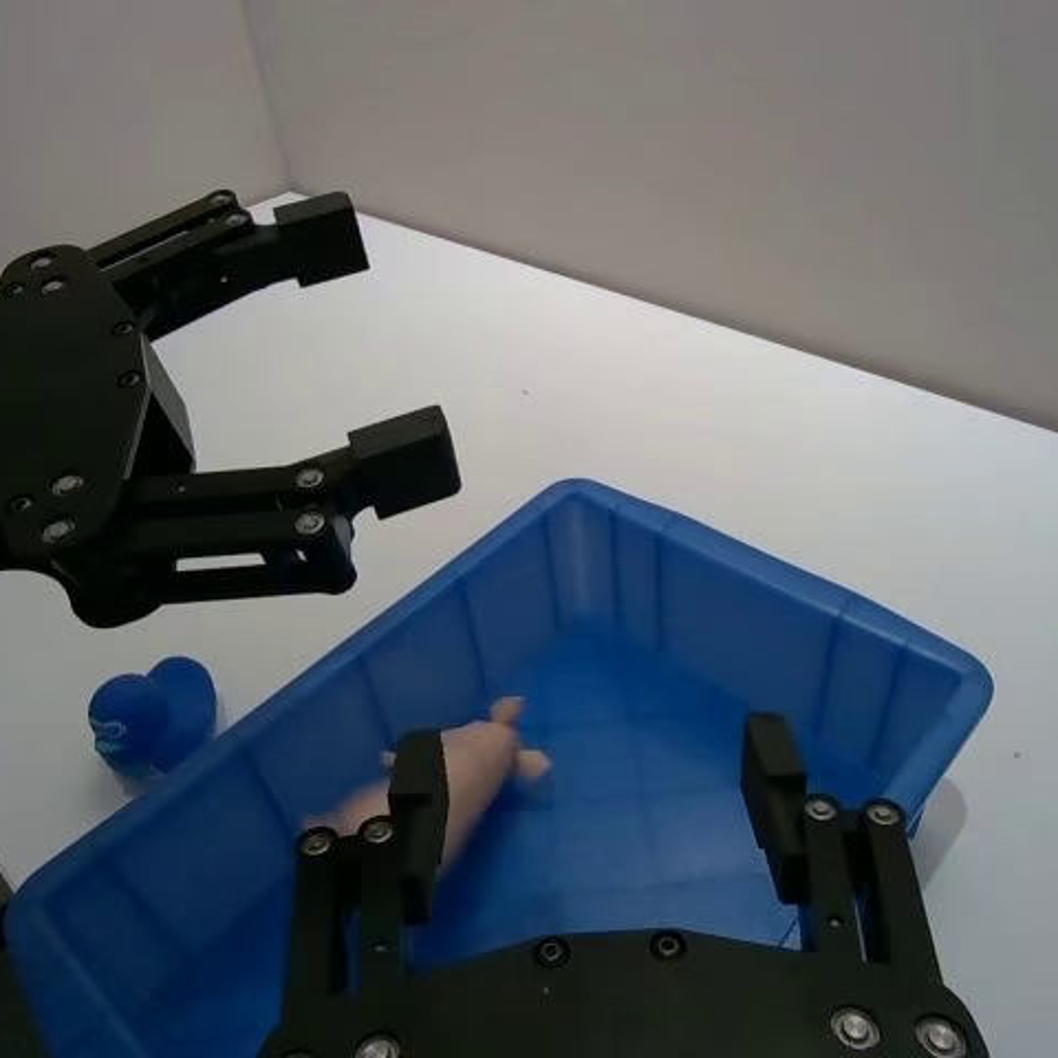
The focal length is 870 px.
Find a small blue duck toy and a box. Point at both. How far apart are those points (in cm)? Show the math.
Small blue duck toy: pixel (150, 715), depth: about 32.7 cm
Box: pixel (750, 578), depth: about 31.0 cm
Difference across the image: about 22.9 cm
Depth difference = 32.7 - 31.0 = 1.7 cm
Distance = sqrt(difference across the image^2 + depth difference^2) = sqrt(22.9^2 + 1.7^2) = 23.0 cm
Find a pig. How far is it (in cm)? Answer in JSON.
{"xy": [488, 763], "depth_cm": 30.8}
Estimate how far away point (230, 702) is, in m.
0.377
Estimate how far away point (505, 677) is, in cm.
36.1
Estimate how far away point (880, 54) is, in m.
0.436
